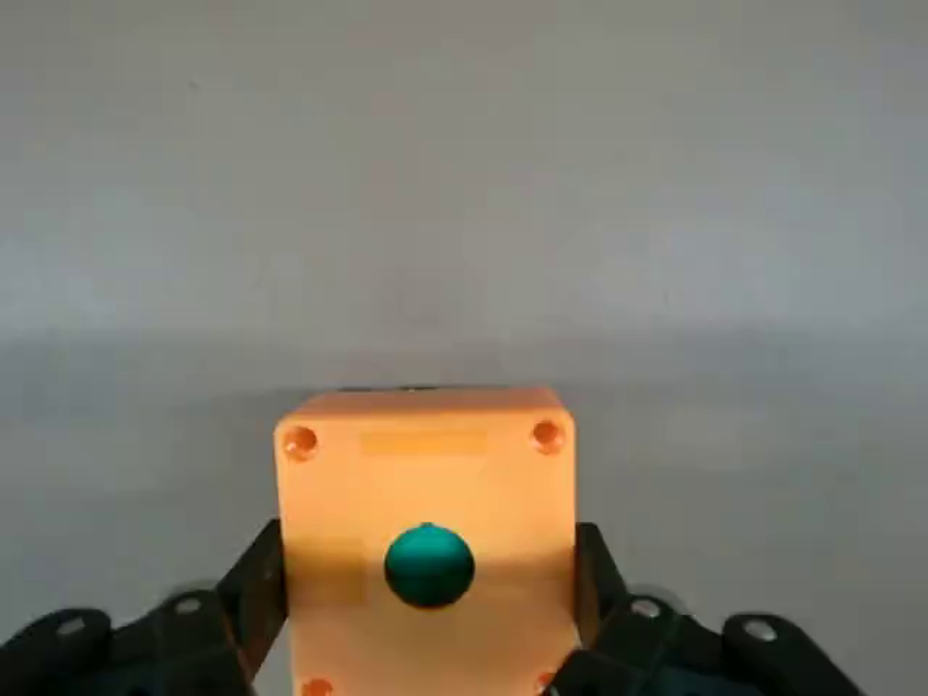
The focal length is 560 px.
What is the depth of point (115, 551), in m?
0.204
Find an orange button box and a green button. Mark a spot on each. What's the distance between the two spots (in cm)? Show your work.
Orange button box: pixel (425, 477), depth ≈ 13.7 cm
Green button: pixel (428, 564), depth ≈ 14.0 cm
Offset in the image plane ≈ 2.3 cm
Depth offset = 14.0 - 13.7 = 0.3 cm
Straight-line distance = √(offset in the image plane² + depth offset²) = √(2.3² + 0.3²) = 2.3 cm
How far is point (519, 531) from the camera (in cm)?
14.0
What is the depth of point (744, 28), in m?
0.215
